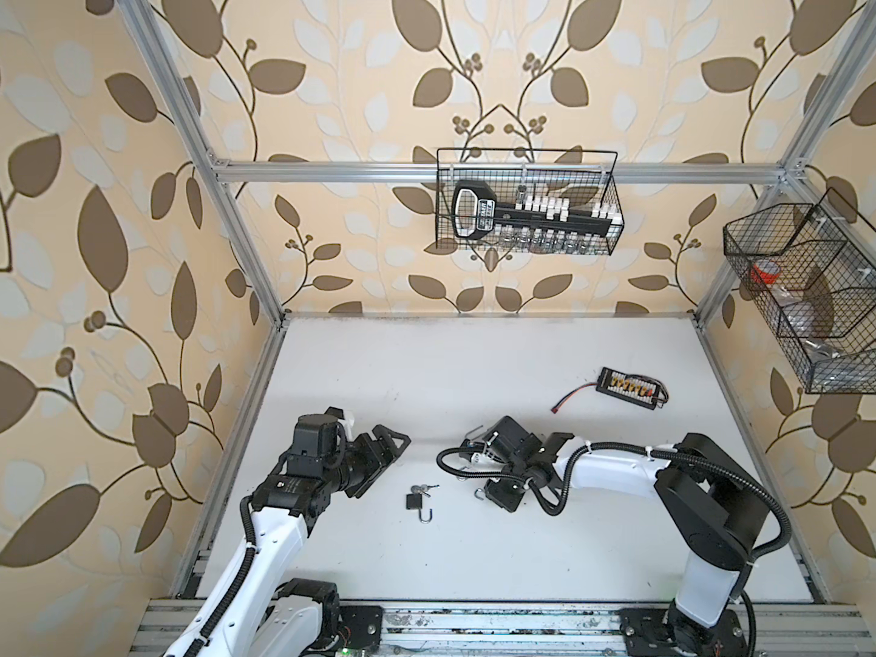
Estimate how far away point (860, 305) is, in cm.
73.2
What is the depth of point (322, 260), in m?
1.134
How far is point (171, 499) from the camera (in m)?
0.843
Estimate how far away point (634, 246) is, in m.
1.094
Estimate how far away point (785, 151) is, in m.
0.907
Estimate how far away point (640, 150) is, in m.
0.916
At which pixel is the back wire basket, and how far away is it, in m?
(538, 201), 0.832 m
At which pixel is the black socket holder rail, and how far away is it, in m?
(477, 207), 0.851 m
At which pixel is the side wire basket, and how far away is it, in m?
(853, 315), 0.742 m
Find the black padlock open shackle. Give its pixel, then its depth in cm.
(413, 501), 89.9 cm
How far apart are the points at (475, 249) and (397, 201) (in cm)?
22.4
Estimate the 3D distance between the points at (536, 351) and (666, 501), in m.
0.715
